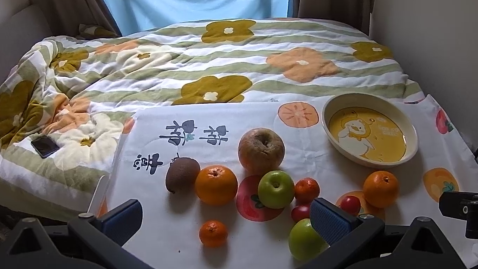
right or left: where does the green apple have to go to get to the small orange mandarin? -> Left.
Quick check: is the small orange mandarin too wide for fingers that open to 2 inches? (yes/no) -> No.
